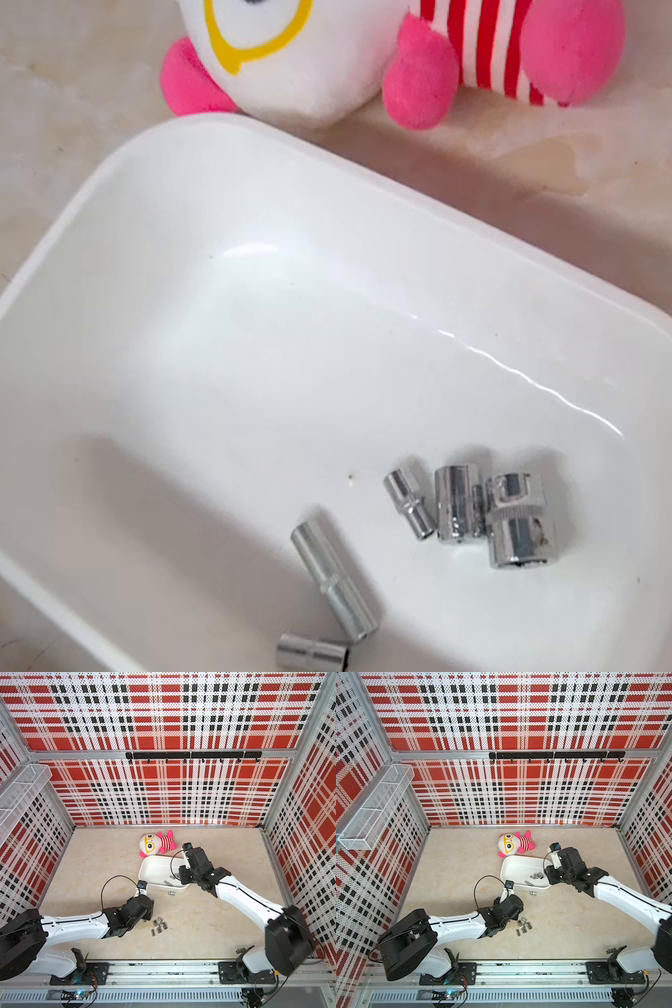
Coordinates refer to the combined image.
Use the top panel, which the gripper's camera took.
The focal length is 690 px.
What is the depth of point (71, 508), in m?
0.273
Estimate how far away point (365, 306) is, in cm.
29.0
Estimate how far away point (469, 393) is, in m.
0.271
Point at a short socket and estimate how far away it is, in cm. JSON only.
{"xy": [315, 653], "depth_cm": 25.1}
